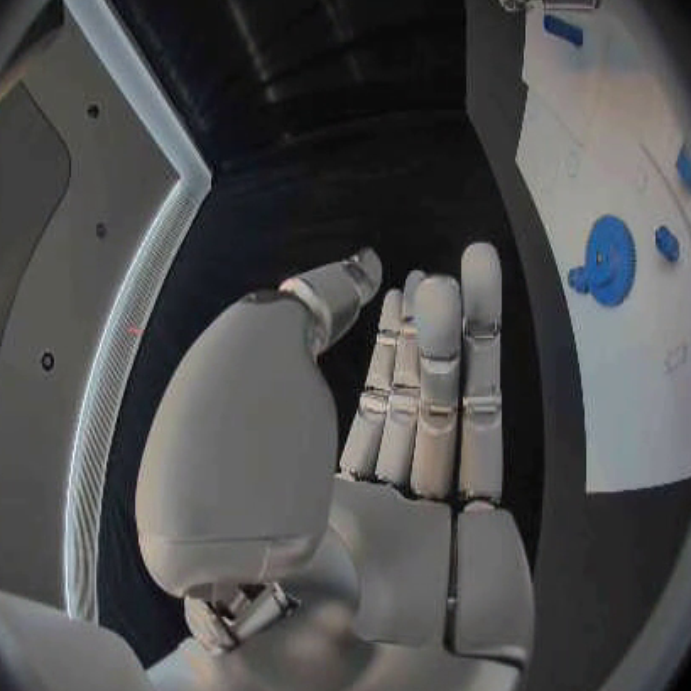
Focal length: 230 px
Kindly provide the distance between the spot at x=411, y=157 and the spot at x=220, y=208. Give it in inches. Best guess: 49.0 inches.
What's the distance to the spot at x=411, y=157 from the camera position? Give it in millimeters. It's 956 millimeters away.
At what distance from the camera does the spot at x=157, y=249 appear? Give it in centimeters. It's roughly 126.7 centimeters from the lens.
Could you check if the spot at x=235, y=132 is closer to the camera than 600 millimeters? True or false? false
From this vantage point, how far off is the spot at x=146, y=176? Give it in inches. Its depth is about 43.1 inches.
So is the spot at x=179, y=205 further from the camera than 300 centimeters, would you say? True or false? false
